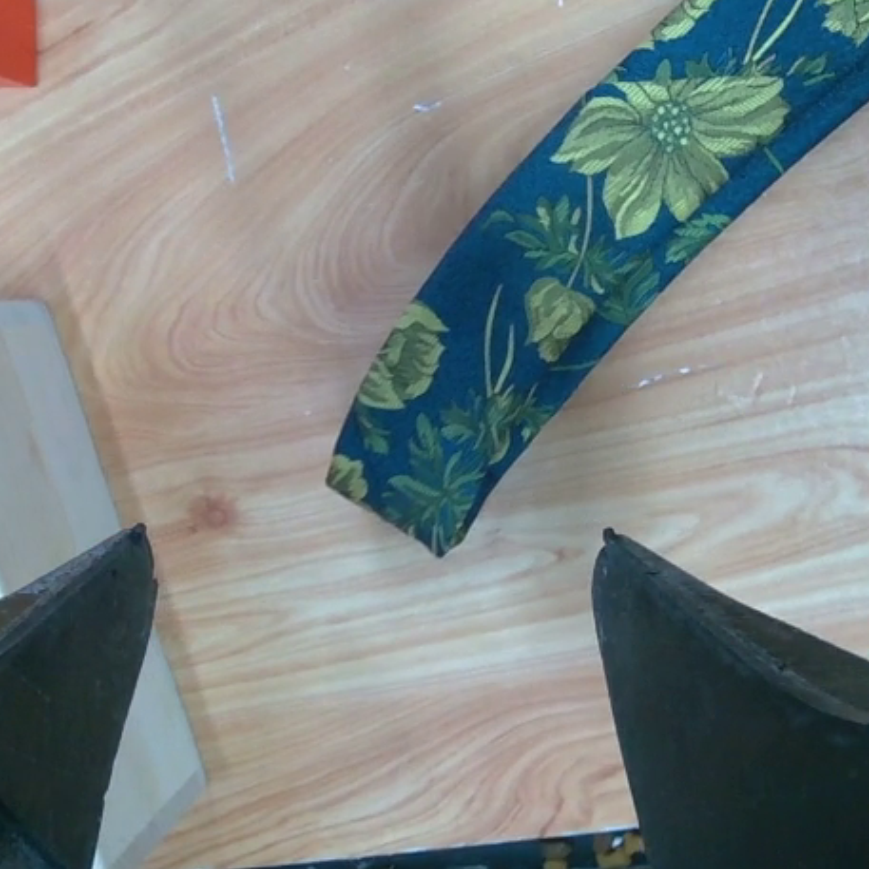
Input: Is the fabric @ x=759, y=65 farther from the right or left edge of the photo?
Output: Left
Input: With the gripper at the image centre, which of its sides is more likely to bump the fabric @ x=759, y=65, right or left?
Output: Right
